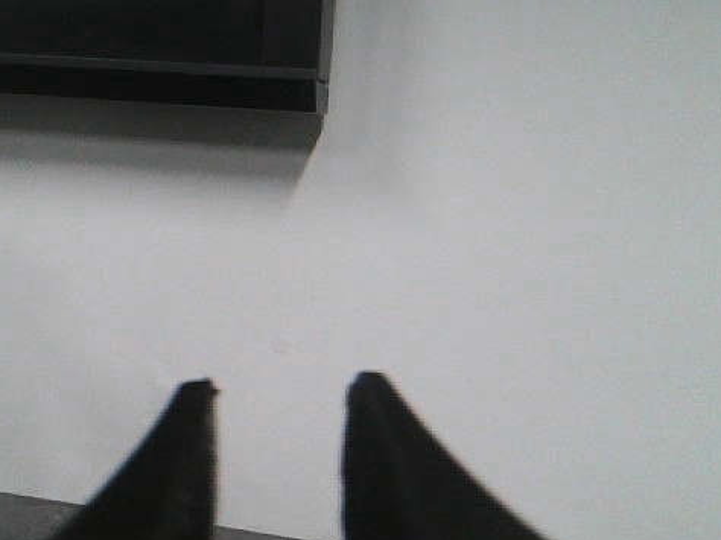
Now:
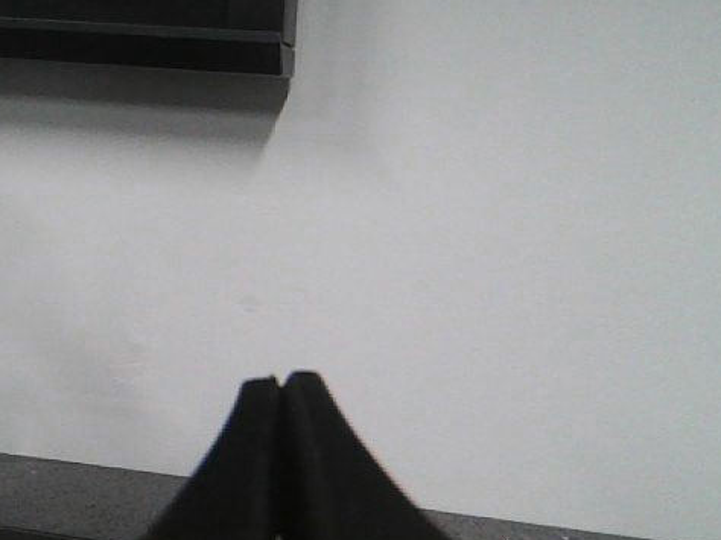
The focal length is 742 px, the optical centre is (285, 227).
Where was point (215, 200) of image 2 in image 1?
[246, 238]
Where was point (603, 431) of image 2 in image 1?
[653, 483]
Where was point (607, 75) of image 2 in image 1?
[653, 111]
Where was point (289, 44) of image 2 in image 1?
[324, 81]
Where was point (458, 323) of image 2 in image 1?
[498, 367]
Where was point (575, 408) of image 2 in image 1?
[624, 459]
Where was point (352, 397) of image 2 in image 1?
hidden
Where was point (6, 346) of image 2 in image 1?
[33, 385]
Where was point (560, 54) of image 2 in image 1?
[603, 89]
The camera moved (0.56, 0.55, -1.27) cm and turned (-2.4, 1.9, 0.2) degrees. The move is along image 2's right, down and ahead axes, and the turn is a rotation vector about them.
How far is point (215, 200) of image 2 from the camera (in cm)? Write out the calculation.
Same point in image 1: (246, 238)
Lens distortion: small
Without the rotation = (246, 238) rotated by (2.4, -1.9, -0.2) degrees = (221, 207)
Parallax in y = 207 − 200 = 7 px, too small to triangulate
Estimated depth ≈ 54.2 cm
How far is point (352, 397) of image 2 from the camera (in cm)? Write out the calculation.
Same point in image 1: hidden, so can't triangulate
Estimated depth ≈ 55.7 cm
